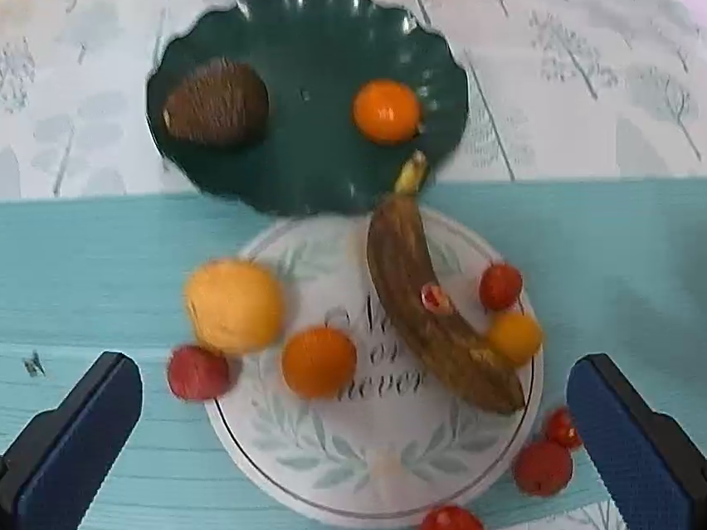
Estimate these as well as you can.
**Question:** Say the larger yellow fruit at <233, 297> is blown leftward. Does it drift toward the middle or the edge of the image?
**Answer:** the edge

**Question:** Suppose someone rolled the small orange fruit at <385, 109> directly at the larger yellow fruit at <233, 297>. Would it head toward the left or right of the photo?
**Answer:** left

**Question:** Suppose the image is a map with north at the top. Is the small orange fruit at <385, 109> north of the larger yellow fruit at <233, 297>?
**Answer:** yes

